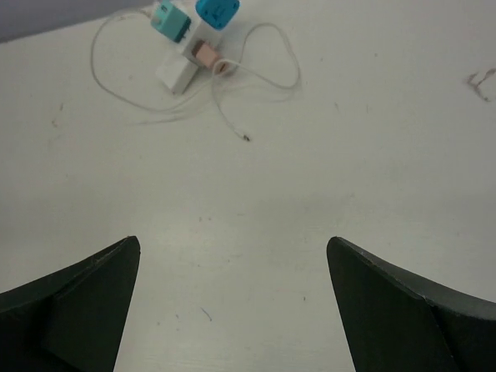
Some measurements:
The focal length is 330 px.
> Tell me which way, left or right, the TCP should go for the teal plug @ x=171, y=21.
Left
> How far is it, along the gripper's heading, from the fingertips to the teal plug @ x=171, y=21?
41.0 centimetres
